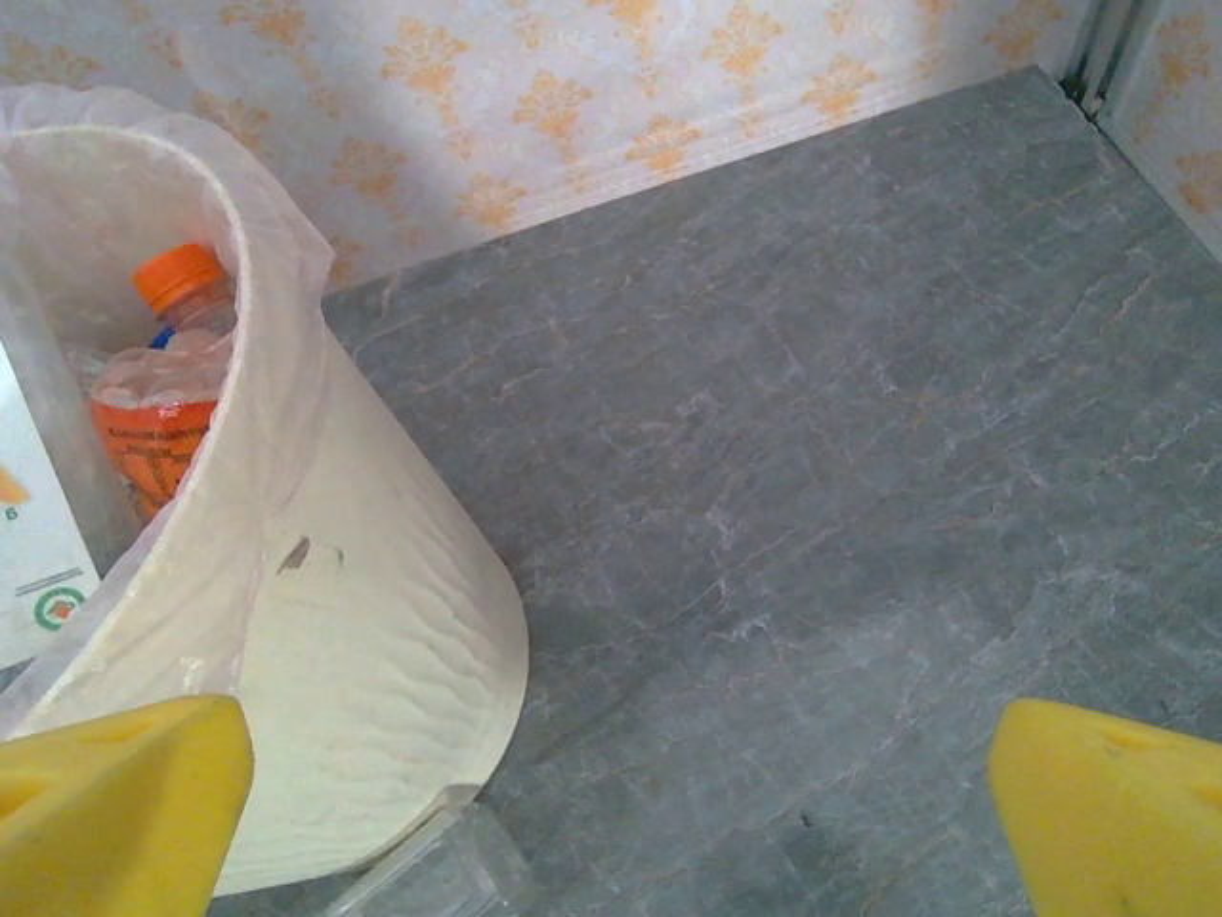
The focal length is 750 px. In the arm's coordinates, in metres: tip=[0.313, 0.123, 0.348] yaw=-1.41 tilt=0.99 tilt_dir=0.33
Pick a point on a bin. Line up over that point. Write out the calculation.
Bin: pixel (316, 581)
Where the gripper would land: (779, 836)
Gap right in the image ≈ -0.116 m
Gap up in the image ≈ 0.060 m
Image right, in the arm's axes = (cos(yaw), sin(yaw)) = (cos(-1.41), sin(-1.41)) = (0.160, -0.987)
Image up, in the arm's axes = (-sin(yaw), cos(yaw)) = (0.987, 0.160)
Move = gap right * image right + gap up * image up = -0.116 * (0.160, -0.987) + 0.060 * (0.987, 0.160) = (0.041, 0.124) m
Goal = tip + move = (0.313, 0.123) + (0.041, 0.124) = (0.354, 0.247) m
Length of the move = sqrt(0.041^2 + 0.124^2) = 0.131 m
Lined up before moving (within 0.02 m)? 0.131 >= 0.02, so no
